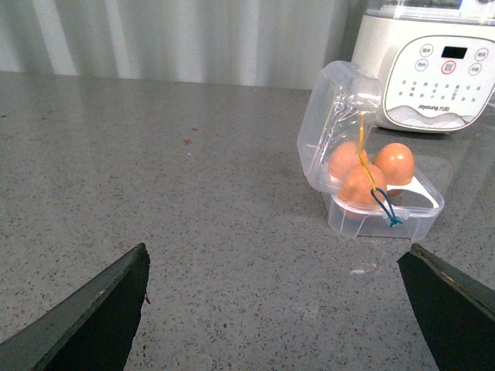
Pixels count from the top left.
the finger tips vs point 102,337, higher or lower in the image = higher
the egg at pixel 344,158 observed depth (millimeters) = 246
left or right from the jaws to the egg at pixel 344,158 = right
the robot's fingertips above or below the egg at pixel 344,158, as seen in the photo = below
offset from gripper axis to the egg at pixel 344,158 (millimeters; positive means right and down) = 69, 31
